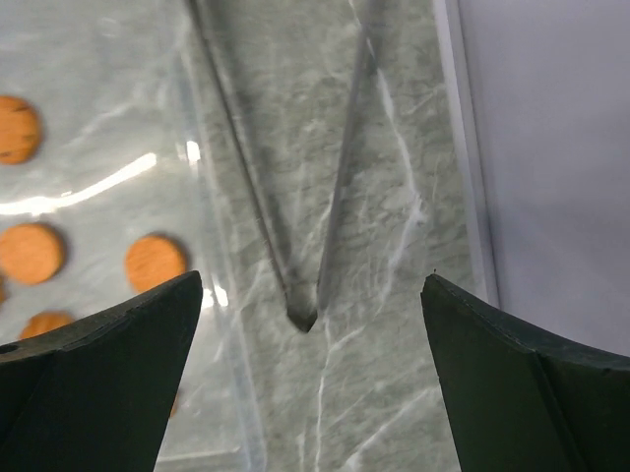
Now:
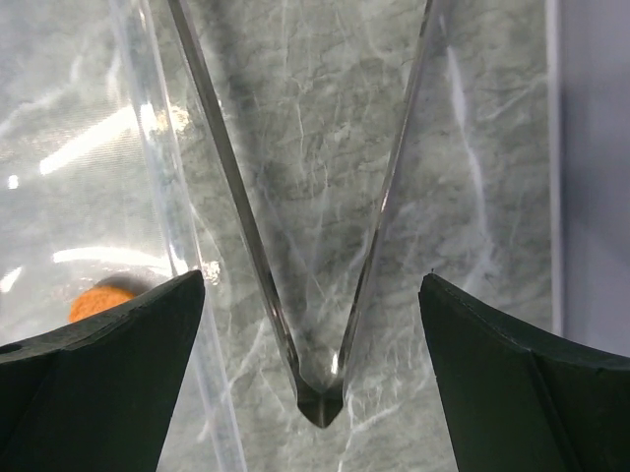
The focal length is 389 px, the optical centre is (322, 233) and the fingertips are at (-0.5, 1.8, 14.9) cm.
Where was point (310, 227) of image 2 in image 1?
[292, 191]
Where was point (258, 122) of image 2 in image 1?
[256, 121]
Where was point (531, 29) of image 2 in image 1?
[430, 56]
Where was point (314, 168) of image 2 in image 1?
[294, 150]
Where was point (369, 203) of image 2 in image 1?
[332, 173]
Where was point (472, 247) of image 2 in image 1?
[406, 202]
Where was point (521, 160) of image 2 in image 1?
[433, 141]
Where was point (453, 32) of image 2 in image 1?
[380, 59]
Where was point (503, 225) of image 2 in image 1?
[426, 186]
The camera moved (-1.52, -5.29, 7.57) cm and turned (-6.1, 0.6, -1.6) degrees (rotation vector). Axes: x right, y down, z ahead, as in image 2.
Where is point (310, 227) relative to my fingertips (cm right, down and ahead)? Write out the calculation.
Same point in image 1: (292, 191)
Lens distortion: small
With the camera's turn undone = (292, 191) rotated by (6.1, -0.6, 1.6) degrees = (289, 148)
Parallax in y = 148 - 227 = -79 px
Pixels from centre = 148 - 233 = -85 px
Depth = (focal length · move down - pixels from centre · move ahead) / parallax = (389 · (-5.29) - (-85) · 7.57) / (-79) = (-2057.81 - (-643.45)) / (-79) = -1414.36 / (-79) = 17.9 cm
Right of the camera = (x - centre x) · depth / focal length = (310 - 322) · 17.9 / 389 = -0.6 cm
Down from the camera = (y - centre y) · depth / focal length = (227 - 233) · 17.9 / 389 = -0.3 cm
Offset = (right, down, depth) - fingertips = (-0.6, -0.3, 17.9) - (-0.5, 1.8, 14.9) = (-0.1, -2.1, 3.0) cm
Between the fingers? no
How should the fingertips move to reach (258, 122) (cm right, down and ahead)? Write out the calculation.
Same point in image 1: (256, 121)
Lens distortion: small
With the camera's turn undone = (256, 121) rotated by (6.1, -0.6, 1.6) degrees = (253, 72)
Parallax in y = 72 - 122 = -50 px
Pixels from centre = 72 - 233 = -161 px
Depth = (focal length · move down - pixels from centre · move ahead) / parallax = (389 · (-5.29) - (-161) · 7.57) / (-50) = (-2057.81 - (-1218.77)) / (-50) = -839.04 / (-50) = 16.8 cm
Right of the camera = (x - centre x) · depth / focal length = (258 - 322) · 16.8 / 389 = -2.8 cm
Down from the camera = (y - centre y) · depth / focal length = (122 - 233) · 16.8 / 389 = -4.8 cm
Offset = (right, down, depth) - fingertips = (-2.8, -4.8, 16.8) - (-0.5, 1.8, 14.9) = (-2.3, -6.6, 1.9) cm
Between the fingers? no
